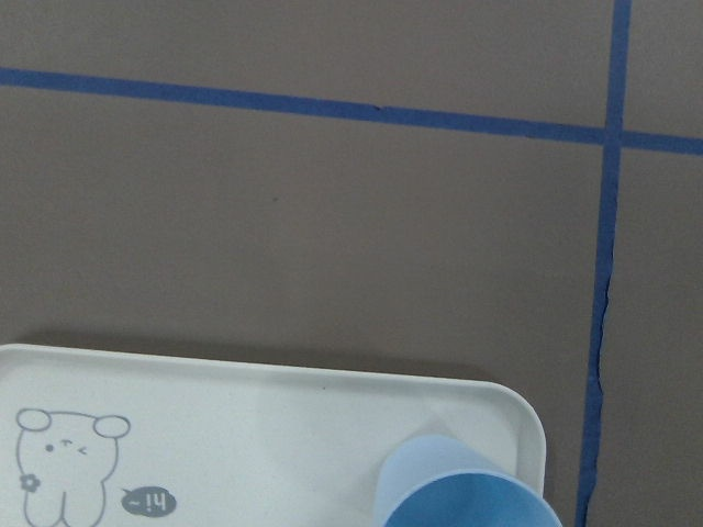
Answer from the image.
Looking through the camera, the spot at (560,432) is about 0.279 m away.
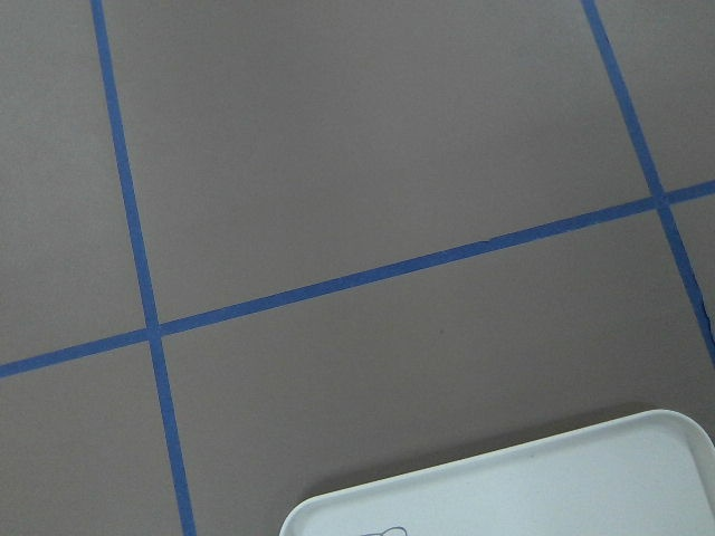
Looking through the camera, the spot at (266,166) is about 0.419 m away.
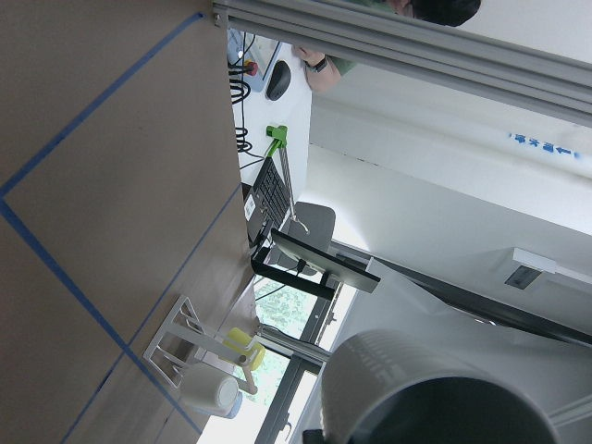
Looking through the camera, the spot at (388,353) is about 0.212 m away.
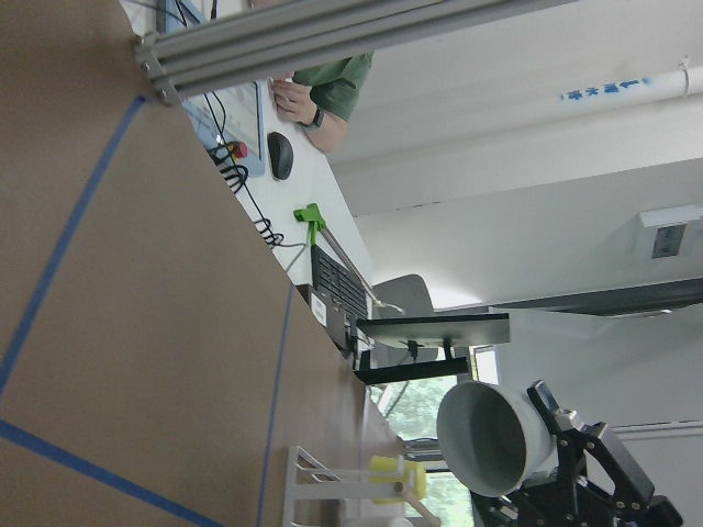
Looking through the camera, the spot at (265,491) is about 0.671 m away.
